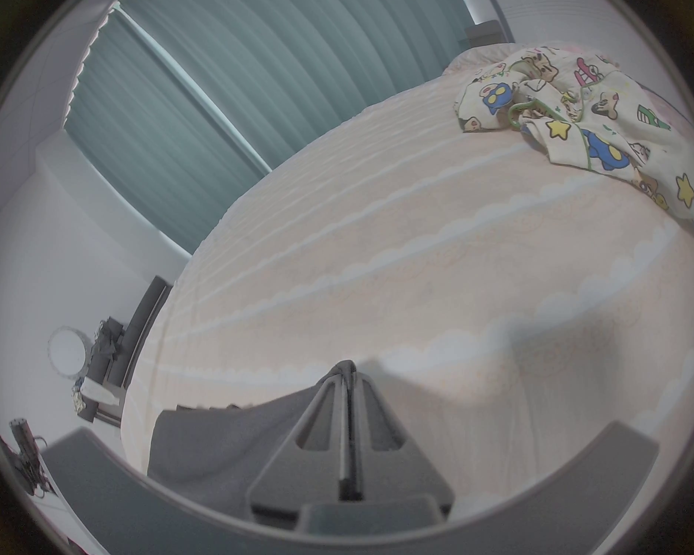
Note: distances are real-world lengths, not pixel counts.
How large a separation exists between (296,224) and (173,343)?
37.7 cm

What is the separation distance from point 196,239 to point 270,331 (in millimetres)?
2365

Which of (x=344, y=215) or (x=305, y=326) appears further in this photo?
(x=344, y=215)

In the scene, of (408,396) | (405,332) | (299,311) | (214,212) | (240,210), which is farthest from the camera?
(214,212)

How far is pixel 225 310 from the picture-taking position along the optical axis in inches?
9.63

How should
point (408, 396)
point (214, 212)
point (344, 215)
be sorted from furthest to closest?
point (214, 212), point (344, 215), point (408, 396)

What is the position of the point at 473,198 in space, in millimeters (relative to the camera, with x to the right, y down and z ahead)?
(101, -63, 130)

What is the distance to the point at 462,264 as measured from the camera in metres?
0.107

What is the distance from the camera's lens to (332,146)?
0.528 metres

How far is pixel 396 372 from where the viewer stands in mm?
94

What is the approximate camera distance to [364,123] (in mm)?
535

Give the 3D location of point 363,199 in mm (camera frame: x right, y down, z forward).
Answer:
(20, -91, 215)

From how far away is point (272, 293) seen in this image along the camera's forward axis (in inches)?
7.85

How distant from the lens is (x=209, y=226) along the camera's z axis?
1723 mm

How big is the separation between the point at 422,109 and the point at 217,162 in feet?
5.288

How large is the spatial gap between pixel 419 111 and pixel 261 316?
509 millimetres

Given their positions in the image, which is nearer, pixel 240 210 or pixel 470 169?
pixel 470 169

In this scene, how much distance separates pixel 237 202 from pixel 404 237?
123.2cm

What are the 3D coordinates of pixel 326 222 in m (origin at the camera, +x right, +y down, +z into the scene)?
(-0.024, -0.066, 0.227)

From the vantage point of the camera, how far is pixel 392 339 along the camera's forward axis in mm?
106

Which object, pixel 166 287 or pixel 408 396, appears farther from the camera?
pixel 166 287

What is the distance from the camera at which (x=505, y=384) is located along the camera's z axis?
64mm

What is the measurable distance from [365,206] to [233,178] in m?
1.694
